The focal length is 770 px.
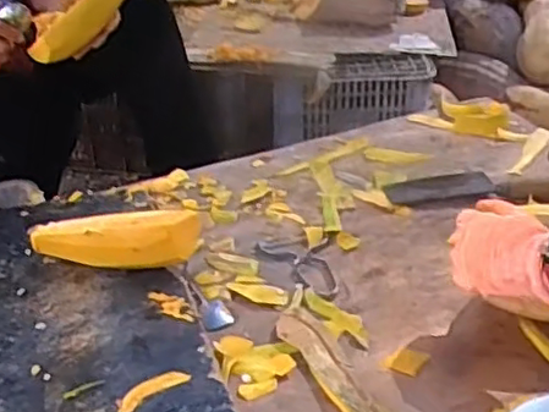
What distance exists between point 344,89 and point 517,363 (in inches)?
35.64

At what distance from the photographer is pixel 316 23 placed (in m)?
1.835

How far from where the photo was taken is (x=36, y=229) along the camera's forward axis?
90.3 centimetres

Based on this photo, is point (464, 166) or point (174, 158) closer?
point (464, 166)

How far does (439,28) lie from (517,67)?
0.242 m

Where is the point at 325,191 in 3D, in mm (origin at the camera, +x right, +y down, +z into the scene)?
(73, -21, 1109)

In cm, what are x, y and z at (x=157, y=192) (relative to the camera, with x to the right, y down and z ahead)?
(-17.0, -1.9, 111.0)

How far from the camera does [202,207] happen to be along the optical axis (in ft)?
3.529

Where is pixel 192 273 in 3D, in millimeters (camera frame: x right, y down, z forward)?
(-100, 82, 933)

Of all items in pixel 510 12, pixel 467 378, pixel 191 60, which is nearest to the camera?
pixel 467 378

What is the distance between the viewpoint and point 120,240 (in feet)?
2.873

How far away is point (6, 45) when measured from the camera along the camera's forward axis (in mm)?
1040

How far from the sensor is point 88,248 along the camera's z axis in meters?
0.876

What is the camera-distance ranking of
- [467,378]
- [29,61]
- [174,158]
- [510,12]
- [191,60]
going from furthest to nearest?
[510,12], [174,158], [191,60], [29,61], [467,378]

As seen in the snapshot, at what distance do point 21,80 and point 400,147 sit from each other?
0.595 meters

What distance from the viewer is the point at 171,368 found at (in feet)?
2.536

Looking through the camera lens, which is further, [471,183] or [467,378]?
[471,183]

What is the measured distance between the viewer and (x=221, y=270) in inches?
37.04

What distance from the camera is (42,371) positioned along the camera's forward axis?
764 millimetres

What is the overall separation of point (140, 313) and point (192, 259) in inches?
5.02

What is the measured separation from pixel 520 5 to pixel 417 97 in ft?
2.112

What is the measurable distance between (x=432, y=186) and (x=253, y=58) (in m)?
0.629
